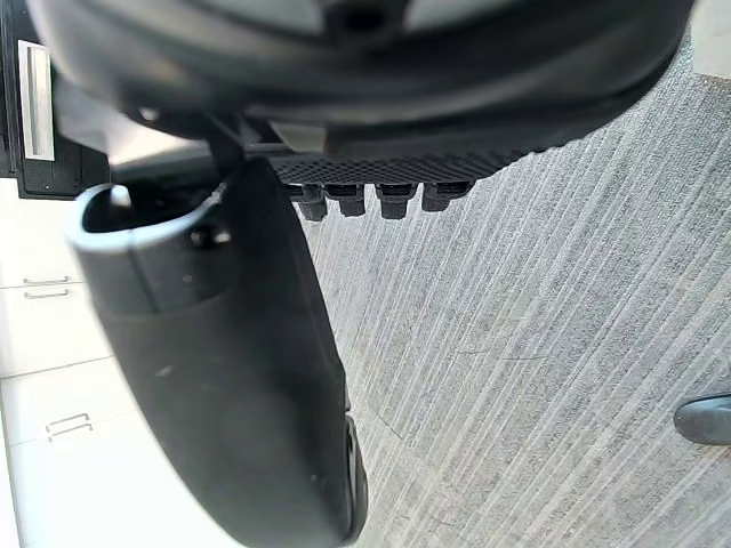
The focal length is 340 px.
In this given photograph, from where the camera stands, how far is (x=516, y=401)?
680mm

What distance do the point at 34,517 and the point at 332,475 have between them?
1.526 meters

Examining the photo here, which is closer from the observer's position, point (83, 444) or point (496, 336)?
point (496, 336)

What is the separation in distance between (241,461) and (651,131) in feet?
2.182

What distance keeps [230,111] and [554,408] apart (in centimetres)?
73.1

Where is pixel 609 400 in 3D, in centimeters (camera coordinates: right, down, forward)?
(39.5, 20.0, 57.1)

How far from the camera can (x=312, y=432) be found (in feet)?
0.197

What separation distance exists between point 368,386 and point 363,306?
0.228 metres

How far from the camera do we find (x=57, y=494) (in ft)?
3.520

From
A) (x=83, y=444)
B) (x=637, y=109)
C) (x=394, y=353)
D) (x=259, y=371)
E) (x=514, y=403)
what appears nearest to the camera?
(x=259, y=371)

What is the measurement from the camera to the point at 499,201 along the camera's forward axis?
2.176 feet

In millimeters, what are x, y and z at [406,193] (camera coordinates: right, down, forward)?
(11, -28, 111)

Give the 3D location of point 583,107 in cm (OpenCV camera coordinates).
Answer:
(3.4, -2.8, 5.5)

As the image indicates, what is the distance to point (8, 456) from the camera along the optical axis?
3.658 ft

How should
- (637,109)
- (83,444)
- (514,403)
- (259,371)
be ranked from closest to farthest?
(259,371) → (637,109) → (514,403) → (83,444)

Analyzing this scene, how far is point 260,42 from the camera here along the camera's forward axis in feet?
0.139

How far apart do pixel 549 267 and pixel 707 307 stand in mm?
214

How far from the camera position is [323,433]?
0.062 meters

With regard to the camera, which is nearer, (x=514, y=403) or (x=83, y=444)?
(x=514, y=403)

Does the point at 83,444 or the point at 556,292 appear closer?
the point at 556,292

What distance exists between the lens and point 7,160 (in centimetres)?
105.5

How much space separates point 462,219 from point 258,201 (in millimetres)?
709

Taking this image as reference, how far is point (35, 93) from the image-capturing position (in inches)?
34.60
